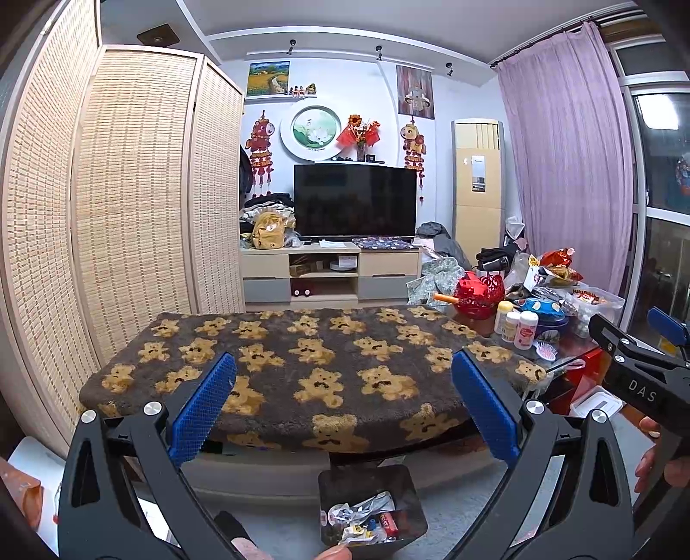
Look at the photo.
Prompt: Of point column 151, row 241 and point column 244, row 195, which is a longer way from the camera?
Response: point column 244, row 195

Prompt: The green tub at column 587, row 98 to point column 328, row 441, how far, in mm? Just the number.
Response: Not in the image

Prompt: What depth would a depth sensor at the camera report for the red basket, in mm? Just the number.
Response: 800

Prompt: Can you see a TV stand?
Response: Yes

Prompt: Along the viewing direction, how far away is the brown bear-print cover at column 311, row 362, in mm? Just the number.
Response: 605

